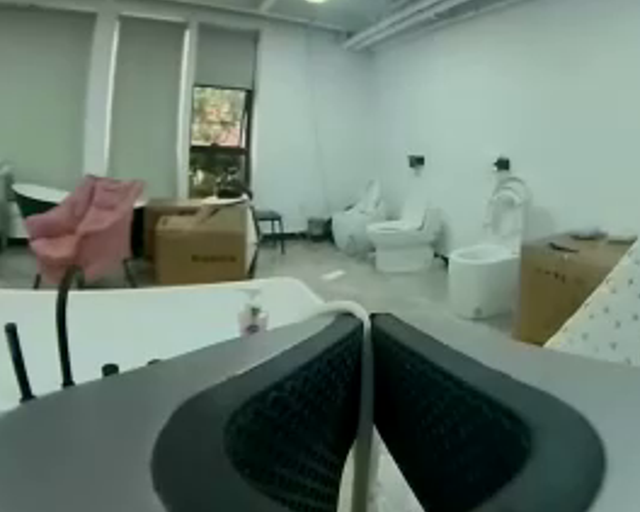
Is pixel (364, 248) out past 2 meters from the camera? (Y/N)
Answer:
Y
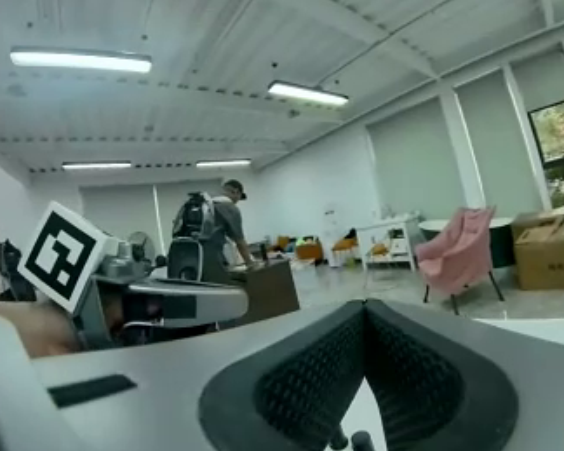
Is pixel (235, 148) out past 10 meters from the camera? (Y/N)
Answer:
N
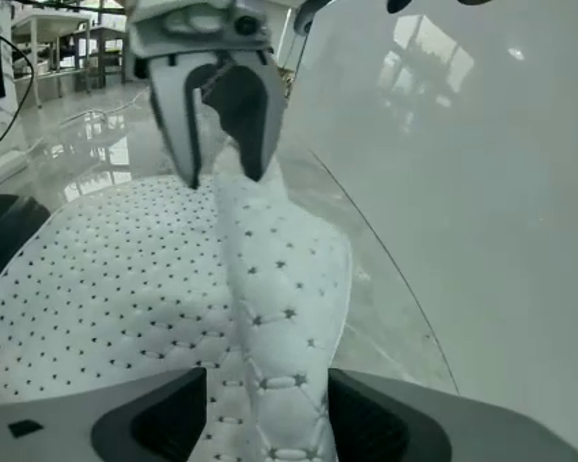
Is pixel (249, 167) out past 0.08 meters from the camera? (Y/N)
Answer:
Y
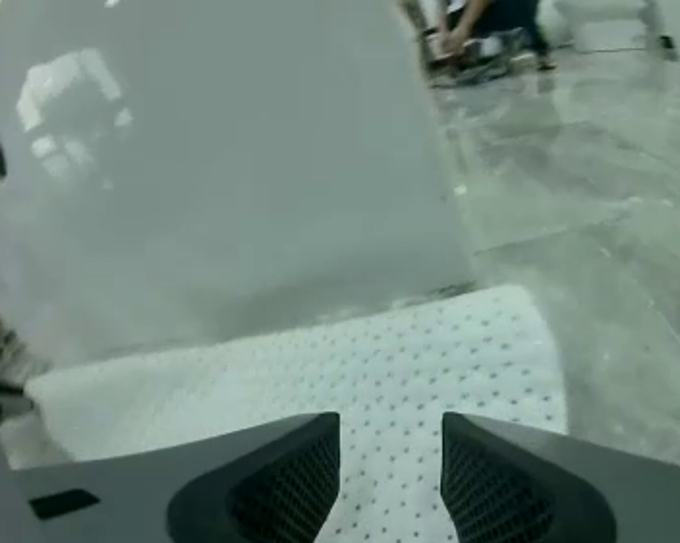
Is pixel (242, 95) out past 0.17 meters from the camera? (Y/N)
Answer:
Y
